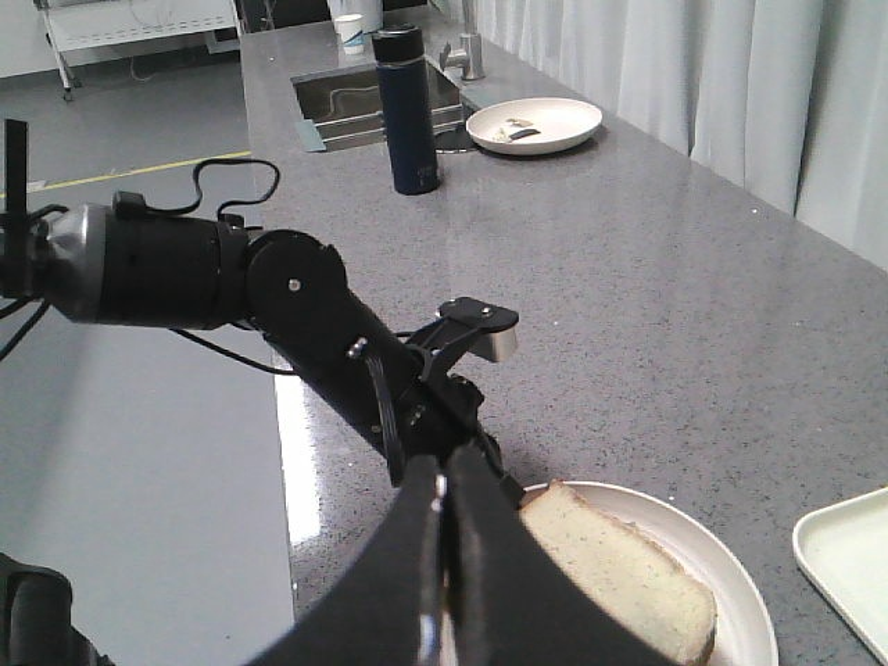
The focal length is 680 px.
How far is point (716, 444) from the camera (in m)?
0.53
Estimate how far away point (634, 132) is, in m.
1.12
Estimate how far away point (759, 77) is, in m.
0.79
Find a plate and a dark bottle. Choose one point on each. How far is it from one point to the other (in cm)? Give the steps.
Plate: pixel (736, 584), depth ≈ 41.0 cm
Dark bottle: pixel (412, 113), depth ≈ 93.3 cm
Offset in the image plane ≈ 48.6 cm
Depth offset = 93.3 − 41.0 = 52.3 cm
Straight-line distance = √(offset in the image plane² + depth offset²) = √(48.6² + 52.3²) = 71.4 cm
